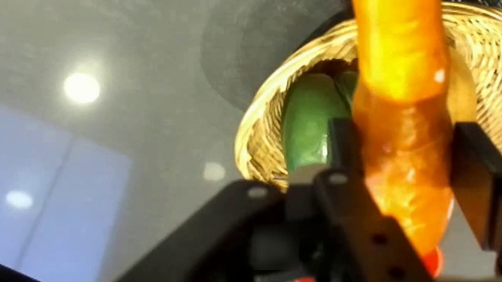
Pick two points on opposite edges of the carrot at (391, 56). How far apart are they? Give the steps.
Physical size ≈ 2.6 cm
Edge pixels: (357, 59), (449, 53)
Apparent size = √((449 − 357)² + (59 − 53)²) = 92 px
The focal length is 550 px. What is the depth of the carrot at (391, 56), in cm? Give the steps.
Distance from the camera = focal length × physical size ÷ apparent size = 550 × 2.6 ÷ 92 = 15.5 cm
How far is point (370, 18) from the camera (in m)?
0.152
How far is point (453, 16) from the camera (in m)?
0.325
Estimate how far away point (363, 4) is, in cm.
15.2
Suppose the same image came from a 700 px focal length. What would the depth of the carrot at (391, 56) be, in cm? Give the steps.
Distance from the camera = focal length × physical size ÷ apparent size = 700 × 2.6 ÷ 92 = 19.8 cm
